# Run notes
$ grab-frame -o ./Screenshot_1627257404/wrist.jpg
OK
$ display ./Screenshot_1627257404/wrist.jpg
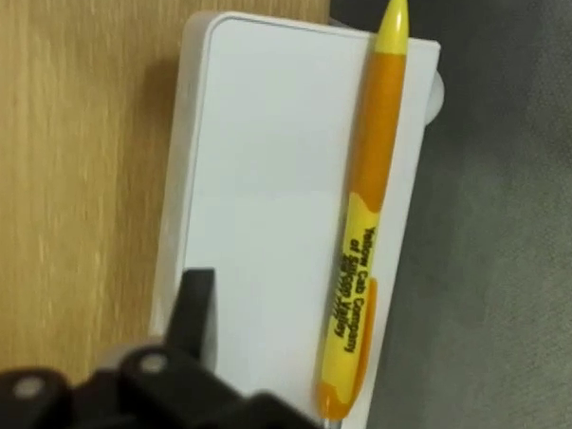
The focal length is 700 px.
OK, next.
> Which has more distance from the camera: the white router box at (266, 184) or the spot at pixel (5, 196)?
spot at pixel (5, 196)
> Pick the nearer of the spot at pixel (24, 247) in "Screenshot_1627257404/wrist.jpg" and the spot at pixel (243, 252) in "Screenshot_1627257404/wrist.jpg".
spot at pixel (243, 252) in "Screenshot_1627257404/wrist.jpg"
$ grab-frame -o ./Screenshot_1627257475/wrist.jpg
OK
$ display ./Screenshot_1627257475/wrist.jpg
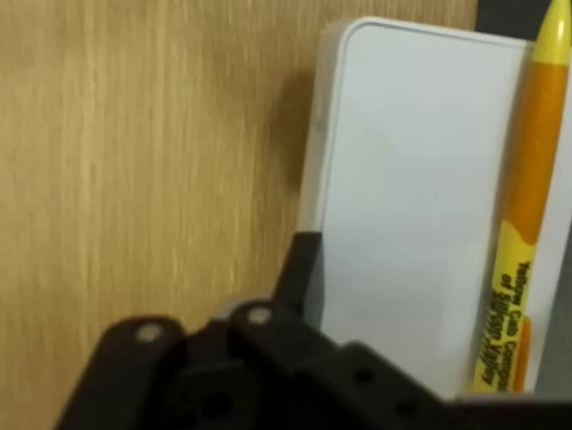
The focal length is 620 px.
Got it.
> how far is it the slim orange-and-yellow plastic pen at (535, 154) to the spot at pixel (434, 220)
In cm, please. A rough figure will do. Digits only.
3
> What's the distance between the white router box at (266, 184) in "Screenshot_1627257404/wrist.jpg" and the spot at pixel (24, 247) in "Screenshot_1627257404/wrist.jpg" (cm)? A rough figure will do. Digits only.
12
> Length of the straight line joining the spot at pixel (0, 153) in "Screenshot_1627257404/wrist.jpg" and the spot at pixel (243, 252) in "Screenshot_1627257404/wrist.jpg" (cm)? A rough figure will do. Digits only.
12
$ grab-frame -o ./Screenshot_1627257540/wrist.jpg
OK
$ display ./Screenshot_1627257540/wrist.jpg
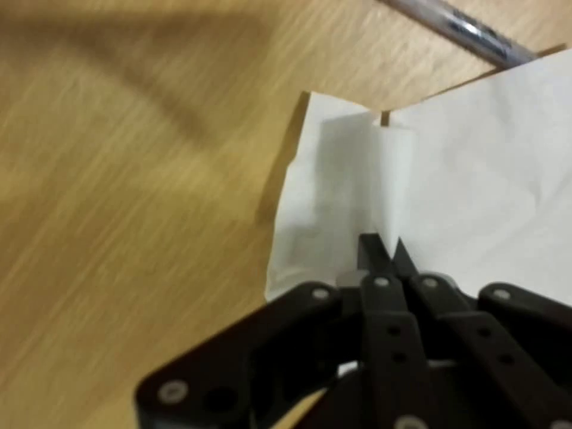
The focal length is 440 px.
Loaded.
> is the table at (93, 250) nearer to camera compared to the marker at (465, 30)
No
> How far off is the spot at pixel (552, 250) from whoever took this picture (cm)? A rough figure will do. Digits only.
20
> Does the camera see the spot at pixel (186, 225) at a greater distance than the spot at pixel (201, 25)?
Yes
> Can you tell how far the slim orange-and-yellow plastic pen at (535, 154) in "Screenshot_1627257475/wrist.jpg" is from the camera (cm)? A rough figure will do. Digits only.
14
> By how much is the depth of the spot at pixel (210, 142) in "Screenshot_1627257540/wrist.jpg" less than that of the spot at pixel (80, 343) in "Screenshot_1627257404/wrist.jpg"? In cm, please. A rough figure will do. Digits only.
10
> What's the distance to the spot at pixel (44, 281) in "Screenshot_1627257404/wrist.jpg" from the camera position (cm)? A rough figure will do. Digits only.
27
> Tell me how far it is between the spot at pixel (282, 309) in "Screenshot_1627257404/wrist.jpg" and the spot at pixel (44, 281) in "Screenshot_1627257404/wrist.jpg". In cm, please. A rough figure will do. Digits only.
12
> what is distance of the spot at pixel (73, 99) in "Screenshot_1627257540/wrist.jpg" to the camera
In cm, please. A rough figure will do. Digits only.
17
